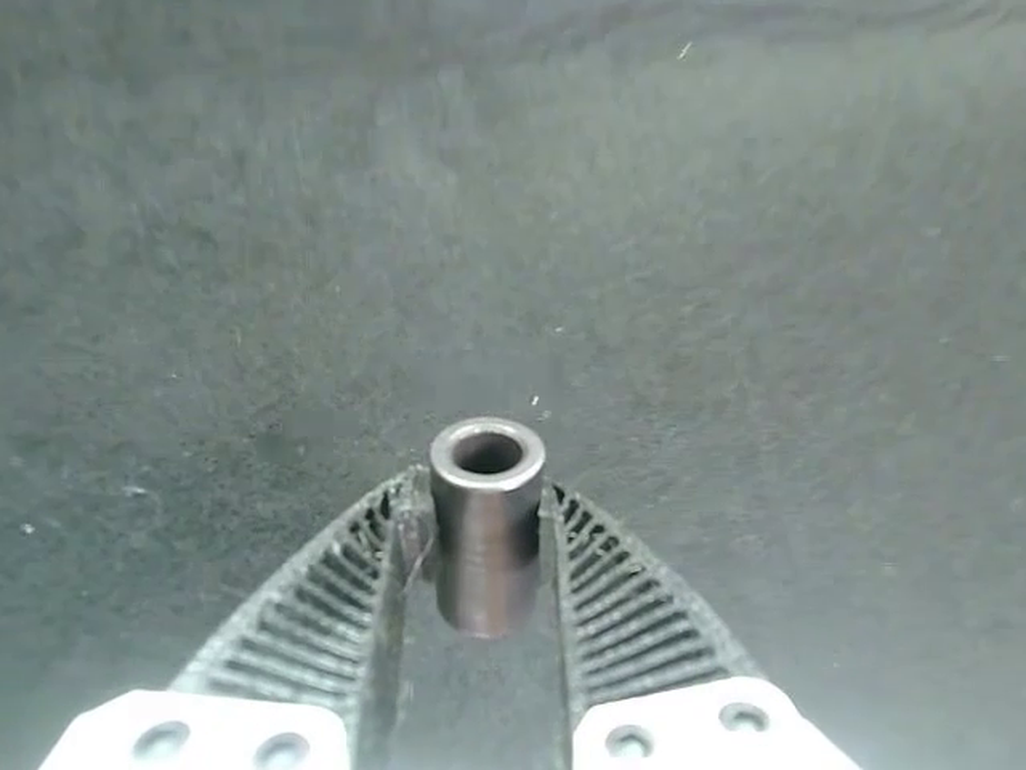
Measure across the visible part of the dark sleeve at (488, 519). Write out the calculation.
True span ≈ 4.0 cm
Opposite edges: (488, 417), (488, 637)
Apparent span = 637 - 417 = 220 px
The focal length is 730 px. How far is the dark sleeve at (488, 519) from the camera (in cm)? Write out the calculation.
Depth = focal length · true span / apparent span = 730 · 4.0 / 220 = 13.3 cm
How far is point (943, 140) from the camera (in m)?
0.230
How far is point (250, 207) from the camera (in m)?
0.175
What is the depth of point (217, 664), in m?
0.084
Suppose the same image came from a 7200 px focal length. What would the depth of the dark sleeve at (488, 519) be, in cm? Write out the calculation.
Depth = focal length · true span / apparent span = 7200 · 4.0 / 220 = 130.9 cm
